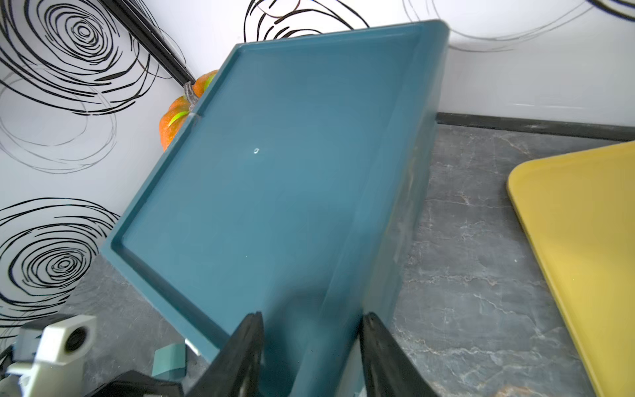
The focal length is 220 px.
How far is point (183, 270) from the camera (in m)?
0.13
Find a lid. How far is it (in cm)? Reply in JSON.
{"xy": [275, 172], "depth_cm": 13.4}
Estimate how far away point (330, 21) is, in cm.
35.1
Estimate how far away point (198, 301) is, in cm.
11.7
